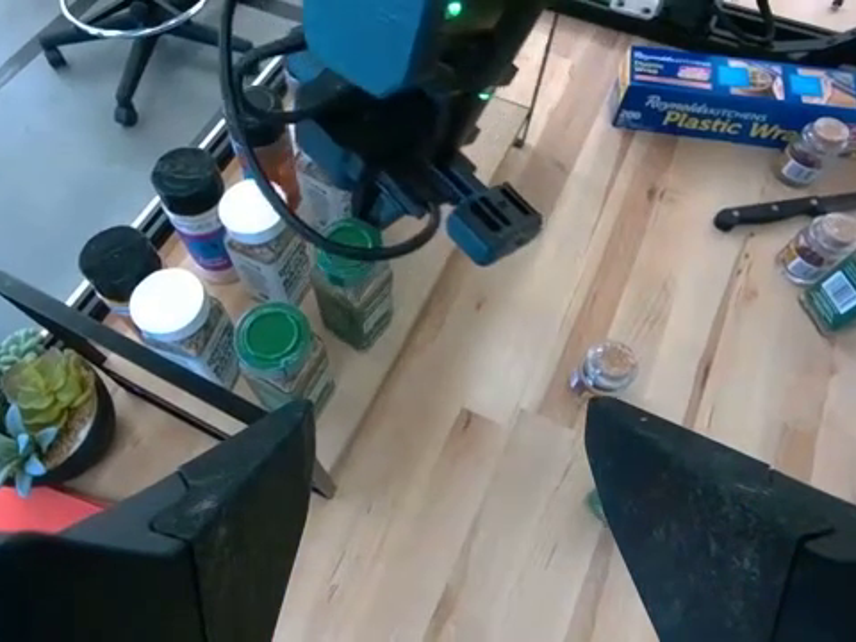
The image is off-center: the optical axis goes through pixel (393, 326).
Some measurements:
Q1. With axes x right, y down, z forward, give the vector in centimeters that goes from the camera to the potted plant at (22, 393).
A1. (-25.5, 4.6, 39.5)

